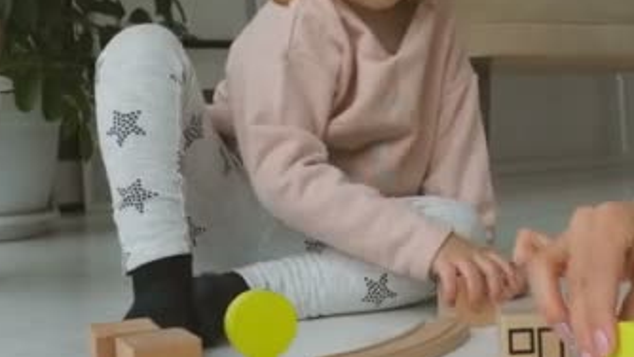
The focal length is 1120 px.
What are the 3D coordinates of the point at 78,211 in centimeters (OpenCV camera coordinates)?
(-46, 6, 219)

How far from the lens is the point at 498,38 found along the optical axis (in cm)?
197

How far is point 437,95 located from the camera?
1.08 m

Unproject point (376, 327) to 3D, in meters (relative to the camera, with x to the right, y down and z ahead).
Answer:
(0.05, 0.12, 0.94)

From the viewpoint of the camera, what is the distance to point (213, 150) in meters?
1.05

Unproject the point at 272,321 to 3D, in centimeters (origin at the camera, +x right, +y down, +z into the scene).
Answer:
(-3, 9, 71)

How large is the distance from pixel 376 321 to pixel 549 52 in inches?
45.2

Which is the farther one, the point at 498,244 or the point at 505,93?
the point at 505,93

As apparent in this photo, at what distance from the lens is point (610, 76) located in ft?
9.92

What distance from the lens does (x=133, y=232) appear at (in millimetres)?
870

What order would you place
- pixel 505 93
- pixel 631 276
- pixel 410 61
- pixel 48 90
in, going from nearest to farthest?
1. pixel 631 276
2. pixel 410 61
3. pixel 48 90
4. pixel 505 93

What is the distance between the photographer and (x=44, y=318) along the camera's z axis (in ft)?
3.44

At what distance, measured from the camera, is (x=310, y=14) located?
1015mm

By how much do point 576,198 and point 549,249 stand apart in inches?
58.3

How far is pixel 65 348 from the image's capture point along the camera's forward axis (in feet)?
2.98

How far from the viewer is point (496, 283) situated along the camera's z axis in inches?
34.5

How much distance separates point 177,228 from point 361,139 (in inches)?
9.2

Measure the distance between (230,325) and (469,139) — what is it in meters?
0.45

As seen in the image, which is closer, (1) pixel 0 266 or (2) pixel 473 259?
(2) pixel 473 259

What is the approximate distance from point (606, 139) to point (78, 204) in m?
1.51

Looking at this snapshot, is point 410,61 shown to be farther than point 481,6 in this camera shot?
No

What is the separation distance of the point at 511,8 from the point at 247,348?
1396 mm

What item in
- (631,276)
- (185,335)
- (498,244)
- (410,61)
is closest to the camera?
(631,276)
